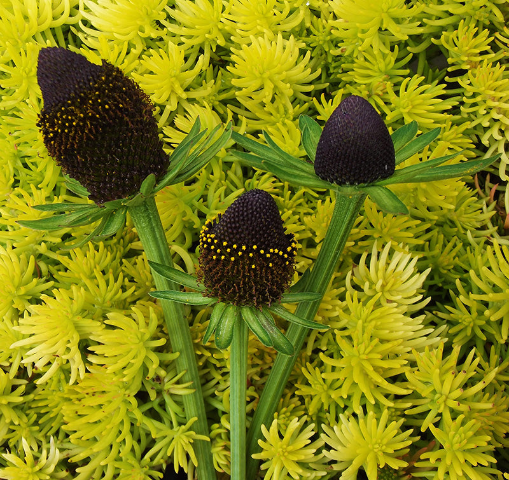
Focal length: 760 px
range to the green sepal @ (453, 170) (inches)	8
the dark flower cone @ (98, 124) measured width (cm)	3
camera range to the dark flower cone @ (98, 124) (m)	0.21
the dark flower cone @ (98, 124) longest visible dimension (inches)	2
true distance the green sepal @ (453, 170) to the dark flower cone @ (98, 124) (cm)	10
